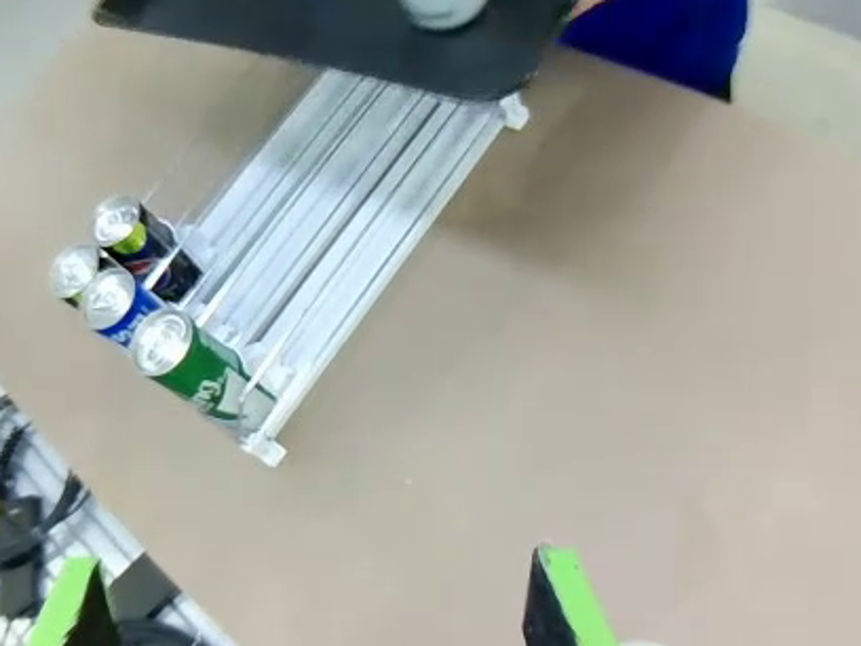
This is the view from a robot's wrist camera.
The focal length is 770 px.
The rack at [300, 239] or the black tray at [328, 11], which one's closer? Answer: The black tray is closer.
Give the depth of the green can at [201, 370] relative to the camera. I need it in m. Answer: Estimated at 0.528m.
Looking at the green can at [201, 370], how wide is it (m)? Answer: Maybe 0.048m.
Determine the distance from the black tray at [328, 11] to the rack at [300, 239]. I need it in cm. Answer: I'd say 22.0cm.
